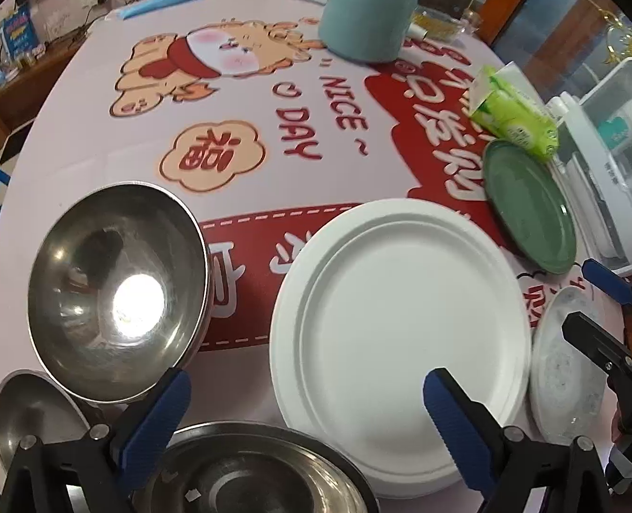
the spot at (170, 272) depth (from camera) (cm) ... 15
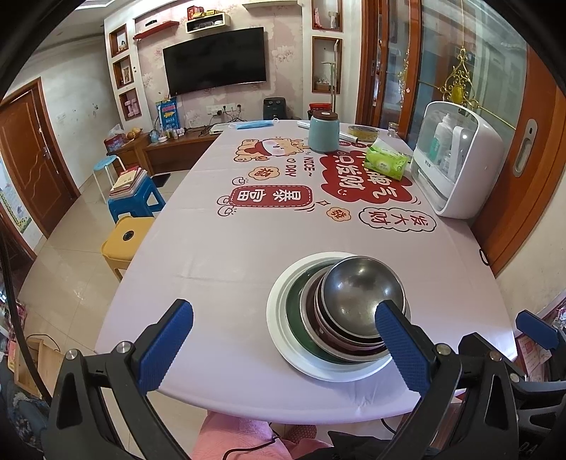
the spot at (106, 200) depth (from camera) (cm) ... 196
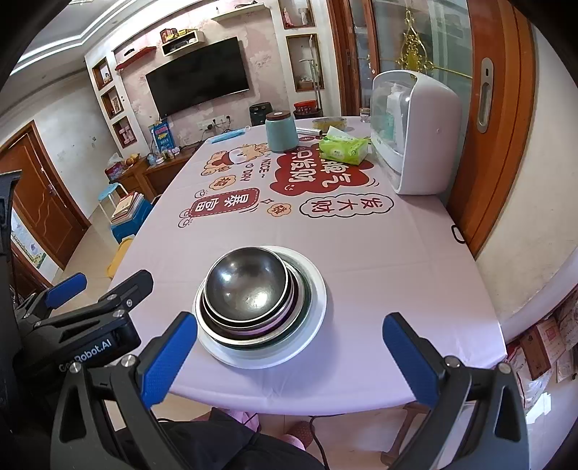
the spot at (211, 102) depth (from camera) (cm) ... 189
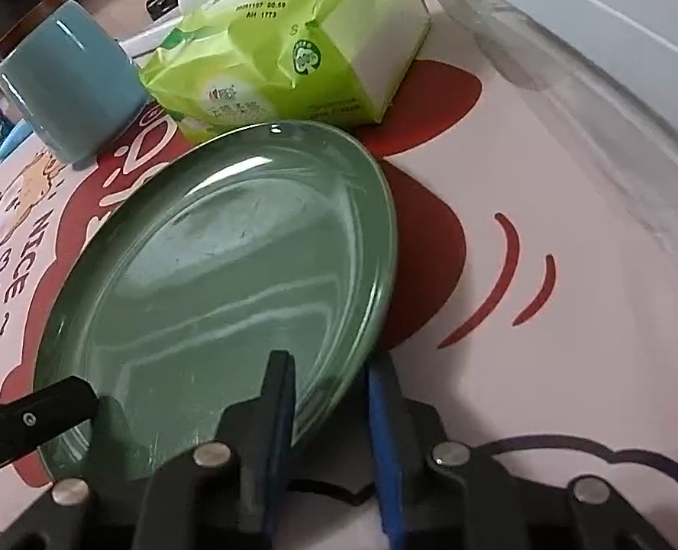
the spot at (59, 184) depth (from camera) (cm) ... 37
